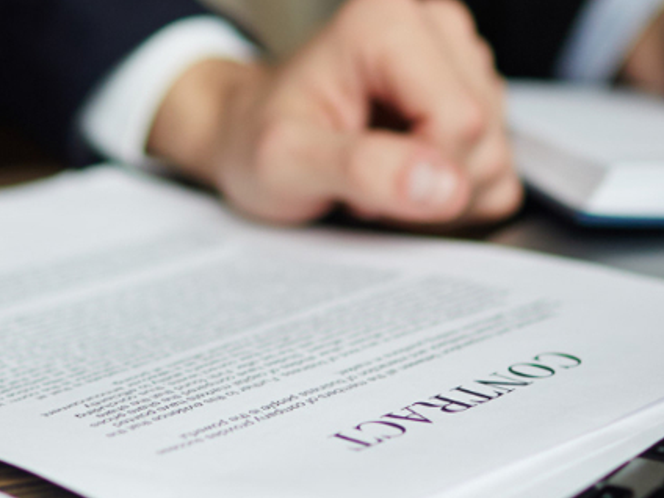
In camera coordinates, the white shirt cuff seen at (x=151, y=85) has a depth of 68.5 centimeters.
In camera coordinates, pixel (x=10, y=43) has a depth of 72.4 centimeters.
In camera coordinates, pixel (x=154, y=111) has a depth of 68.3 centimeters.
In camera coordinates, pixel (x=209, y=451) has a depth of 40.3 centimeters.
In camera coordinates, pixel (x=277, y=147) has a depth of 58.3 centimeters.
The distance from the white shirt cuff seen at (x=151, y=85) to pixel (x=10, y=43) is 7.3 centimeters.
